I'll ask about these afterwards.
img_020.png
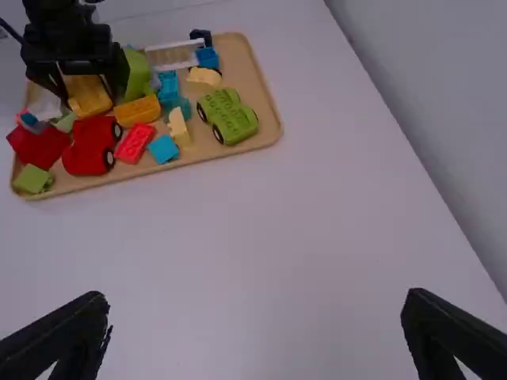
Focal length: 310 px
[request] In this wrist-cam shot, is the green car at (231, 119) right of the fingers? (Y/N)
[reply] N
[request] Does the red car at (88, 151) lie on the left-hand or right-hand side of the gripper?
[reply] left
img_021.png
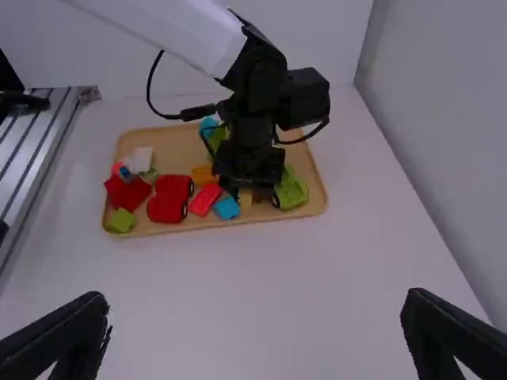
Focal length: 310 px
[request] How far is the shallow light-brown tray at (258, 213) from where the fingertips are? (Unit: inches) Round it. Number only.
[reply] 17
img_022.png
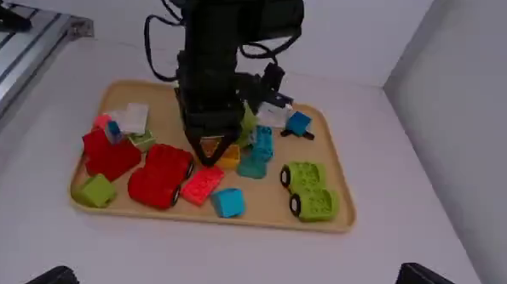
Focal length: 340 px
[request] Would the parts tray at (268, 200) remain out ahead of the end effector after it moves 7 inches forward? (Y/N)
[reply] Y
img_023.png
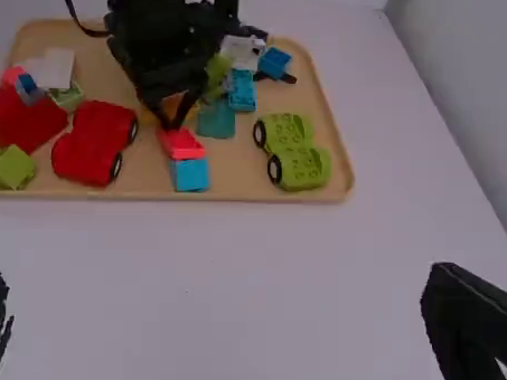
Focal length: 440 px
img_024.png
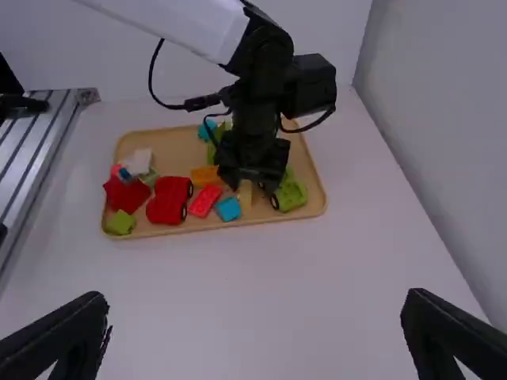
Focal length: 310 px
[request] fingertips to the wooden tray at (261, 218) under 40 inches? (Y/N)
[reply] Y
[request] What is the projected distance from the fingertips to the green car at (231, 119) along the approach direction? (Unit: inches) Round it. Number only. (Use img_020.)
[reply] 14
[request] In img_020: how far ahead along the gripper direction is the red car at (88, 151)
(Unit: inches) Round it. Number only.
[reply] 13
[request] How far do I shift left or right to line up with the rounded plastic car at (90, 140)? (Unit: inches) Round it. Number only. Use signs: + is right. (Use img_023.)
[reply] -5
